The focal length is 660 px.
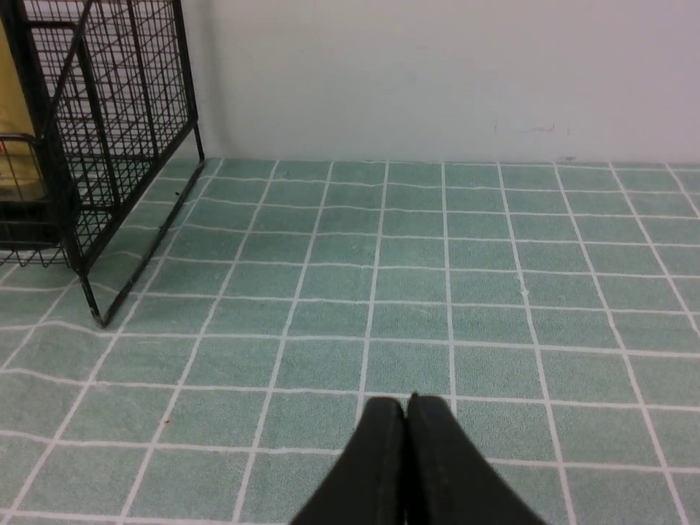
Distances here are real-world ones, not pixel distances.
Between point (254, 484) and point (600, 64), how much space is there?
0.40m

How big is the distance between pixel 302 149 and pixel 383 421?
1.611 feet

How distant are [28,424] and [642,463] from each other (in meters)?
0.29

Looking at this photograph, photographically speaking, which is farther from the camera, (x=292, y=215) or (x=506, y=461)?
(x=292, y=215)

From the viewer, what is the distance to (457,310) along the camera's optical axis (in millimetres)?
394

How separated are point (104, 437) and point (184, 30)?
0.32 metres

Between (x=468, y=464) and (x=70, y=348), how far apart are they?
337 millimetres

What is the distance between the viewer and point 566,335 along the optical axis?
37.1cm

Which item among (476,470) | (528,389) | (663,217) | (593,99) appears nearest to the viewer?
(476,470)

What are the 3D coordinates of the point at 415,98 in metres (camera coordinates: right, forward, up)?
(0.053, 0.537, 0.133)

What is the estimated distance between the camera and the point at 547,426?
317mm

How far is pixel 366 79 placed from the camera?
53.2 cm

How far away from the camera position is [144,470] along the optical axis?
0.30 metres

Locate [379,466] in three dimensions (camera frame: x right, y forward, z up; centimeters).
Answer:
(0.4, 8.9, -2.8)

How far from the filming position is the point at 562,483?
0.29 meters

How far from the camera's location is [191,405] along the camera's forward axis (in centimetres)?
33.8

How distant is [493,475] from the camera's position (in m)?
0.09

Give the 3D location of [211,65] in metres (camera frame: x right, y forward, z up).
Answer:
(-0.111, 0.540, 0.158)

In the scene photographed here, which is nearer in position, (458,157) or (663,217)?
(663,217)

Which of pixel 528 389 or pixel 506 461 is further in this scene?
pixel 528 389

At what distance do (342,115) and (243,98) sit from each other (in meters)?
0.08

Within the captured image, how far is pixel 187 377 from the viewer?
0.36 meters

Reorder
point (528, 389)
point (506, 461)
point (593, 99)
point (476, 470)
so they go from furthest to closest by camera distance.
point (593, 99) → point (528, 389) → point (506, 461) → point (476, 470)
